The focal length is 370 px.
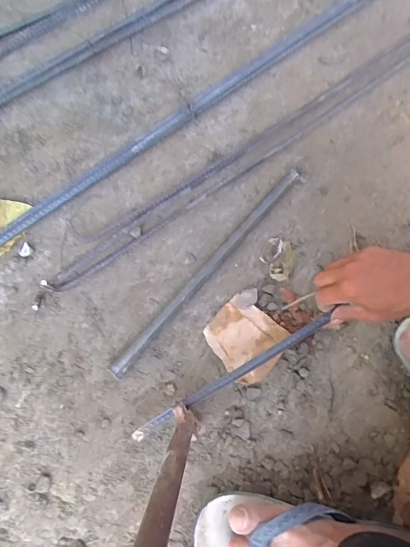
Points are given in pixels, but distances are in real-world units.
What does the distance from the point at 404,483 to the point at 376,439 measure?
0.185 feet

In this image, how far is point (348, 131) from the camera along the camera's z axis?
1.930ft

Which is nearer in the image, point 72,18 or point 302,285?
point 302,285

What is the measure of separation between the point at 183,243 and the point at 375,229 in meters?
0.292

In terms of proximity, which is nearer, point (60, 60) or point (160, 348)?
point (160, 348)

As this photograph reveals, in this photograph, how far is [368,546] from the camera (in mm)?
343

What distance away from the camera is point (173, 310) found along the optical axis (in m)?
0.507

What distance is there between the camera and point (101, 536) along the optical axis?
1.476 ft

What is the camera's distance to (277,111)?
1.949ft

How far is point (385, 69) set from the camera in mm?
604

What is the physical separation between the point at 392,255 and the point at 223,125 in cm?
33.4

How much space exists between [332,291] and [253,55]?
1.407ft

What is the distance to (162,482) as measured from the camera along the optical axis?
0.299 metres

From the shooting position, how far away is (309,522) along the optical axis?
1.354 ft

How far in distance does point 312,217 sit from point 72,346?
0.403 metres

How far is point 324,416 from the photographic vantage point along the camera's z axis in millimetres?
489

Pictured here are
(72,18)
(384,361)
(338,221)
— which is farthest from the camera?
(72,18)

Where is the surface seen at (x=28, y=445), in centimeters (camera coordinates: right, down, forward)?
(-23.7, 23.0, 49.0)

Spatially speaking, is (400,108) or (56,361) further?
(400,108)

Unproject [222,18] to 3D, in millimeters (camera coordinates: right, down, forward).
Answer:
(31, -445, 640)

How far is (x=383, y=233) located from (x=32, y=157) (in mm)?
560

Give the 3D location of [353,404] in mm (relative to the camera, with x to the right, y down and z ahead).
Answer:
(200, 177, 493)

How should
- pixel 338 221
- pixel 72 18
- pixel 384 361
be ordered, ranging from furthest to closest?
pixel 72 18 → pixel 338 221 → pixel 384 361
